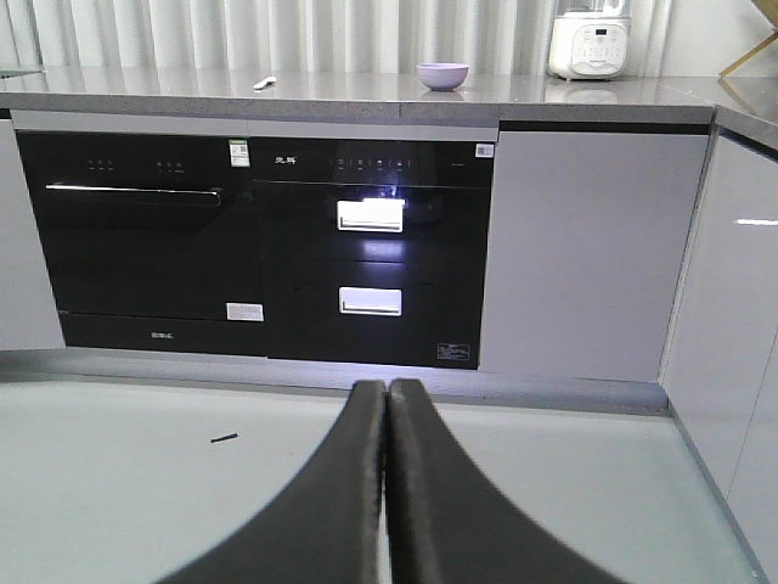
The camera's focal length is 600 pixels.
object length the ovens: 3.8 feet.
the bowl range from camera: 4.9 feet.
camera depth of the ovens: 5.2 feet.
